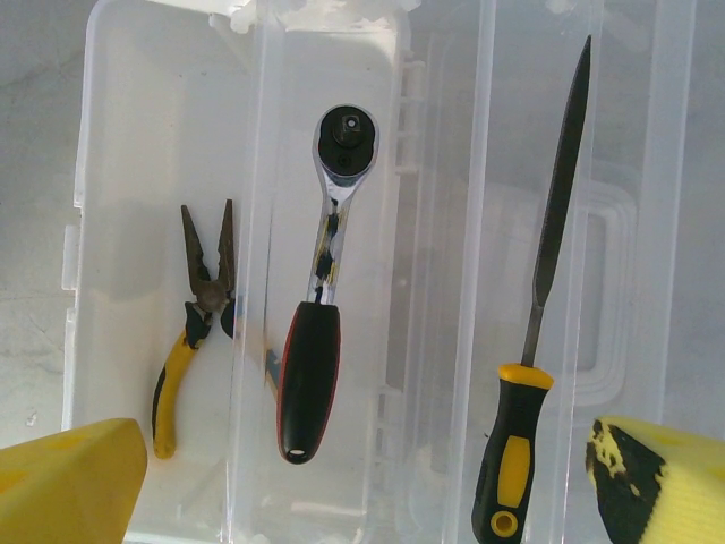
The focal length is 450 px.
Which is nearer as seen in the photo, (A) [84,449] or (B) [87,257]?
(A) [84,449]

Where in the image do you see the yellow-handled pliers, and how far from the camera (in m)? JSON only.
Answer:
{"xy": [189, 329], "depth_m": 0.275}

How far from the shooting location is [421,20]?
10.46 inches

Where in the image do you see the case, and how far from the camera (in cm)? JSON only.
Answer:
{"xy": [113, 169], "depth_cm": 22.7}

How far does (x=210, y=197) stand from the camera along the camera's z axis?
27.8 cm

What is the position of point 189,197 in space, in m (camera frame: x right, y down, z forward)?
(-0.105, -0.048, 0.280)

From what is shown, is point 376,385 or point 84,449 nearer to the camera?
point 84,449

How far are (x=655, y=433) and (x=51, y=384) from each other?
33.9 centimetres

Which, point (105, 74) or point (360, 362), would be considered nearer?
point (105, 74)

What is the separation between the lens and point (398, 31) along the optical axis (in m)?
0.200

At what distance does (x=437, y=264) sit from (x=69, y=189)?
0.245 metres

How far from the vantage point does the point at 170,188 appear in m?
0.281

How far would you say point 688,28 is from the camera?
0.818 ft

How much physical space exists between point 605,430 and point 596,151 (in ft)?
0.714

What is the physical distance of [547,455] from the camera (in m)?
0.260

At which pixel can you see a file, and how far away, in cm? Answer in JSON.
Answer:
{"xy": [532, 340], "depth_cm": 14.9}

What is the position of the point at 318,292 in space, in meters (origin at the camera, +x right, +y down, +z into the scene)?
(-0.016, 0.008, 0.188)

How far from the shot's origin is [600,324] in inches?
10.06

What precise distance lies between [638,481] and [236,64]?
0.290m

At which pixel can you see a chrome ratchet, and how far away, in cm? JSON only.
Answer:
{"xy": [324, 272], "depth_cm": 18.7}

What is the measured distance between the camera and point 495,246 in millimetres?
262
